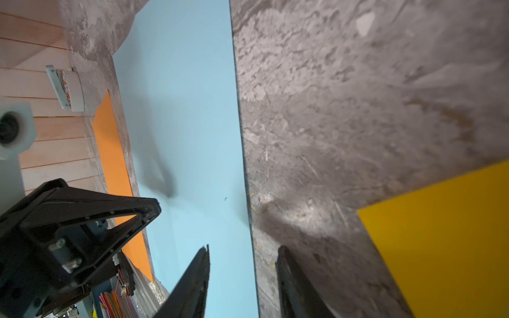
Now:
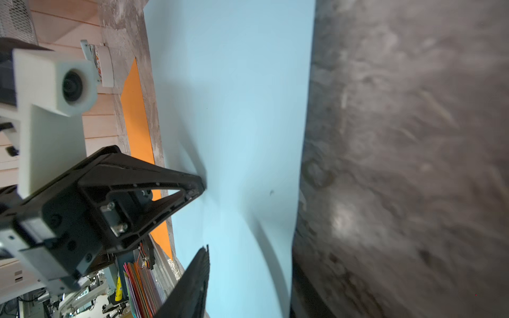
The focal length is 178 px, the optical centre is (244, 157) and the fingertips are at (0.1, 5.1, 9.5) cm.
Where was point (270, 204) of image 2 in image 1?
[226, 209]
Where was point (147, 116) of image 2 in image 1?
[121, 143]
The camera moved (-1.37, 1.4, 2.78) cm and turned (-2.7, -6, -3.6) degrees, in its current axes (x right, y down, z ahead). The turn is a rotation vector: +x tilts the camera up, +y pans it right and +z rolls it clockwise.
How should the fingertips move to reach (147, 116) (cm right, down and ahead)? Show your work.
Match in image 1: (121, 143)
Lens distortion: small, but non-square pixels can throw off triangulation
Estimated depth: about 25.6 cm
Right of the camera: about -14.0 cm
Down from the camera: about -5.4 cm
From the fingertips = (right, down, depth) - fingertips = (-14.0, -5.4, 25.6) - (0.1, 5.1, 9.5) = (-14.1, -10.5, 16.1) cm
Between the fingers? no
